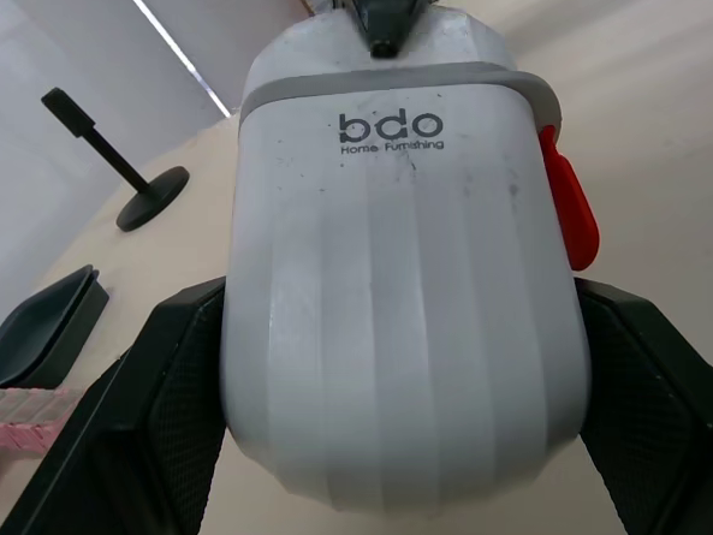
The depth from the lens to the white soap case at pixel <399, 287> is 7.0 cm.
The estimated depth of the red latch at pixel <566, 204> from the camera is 10.0 cm.
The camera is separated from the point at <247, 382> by 7.0 cm.
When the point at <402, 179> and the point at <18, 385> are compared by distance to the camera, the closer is the point at <402, 179>.
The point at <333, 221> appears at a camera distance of 7.6 cm.
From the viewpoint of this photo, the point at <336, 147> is 8.4 cm away.
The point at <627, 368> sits 7.0 cm from the camera.
